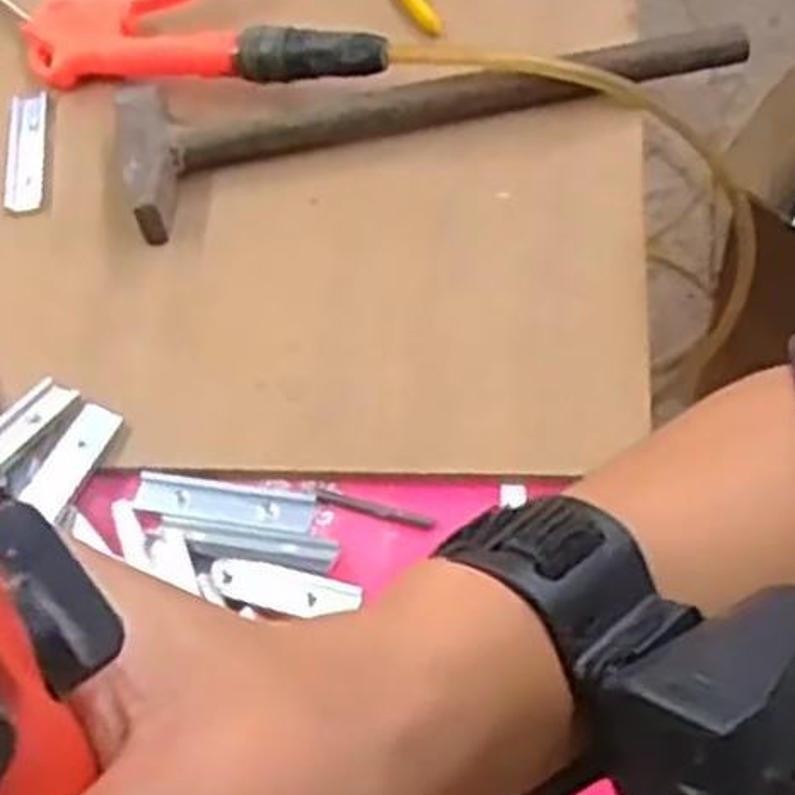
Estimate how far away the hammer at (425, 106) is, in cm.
59.4
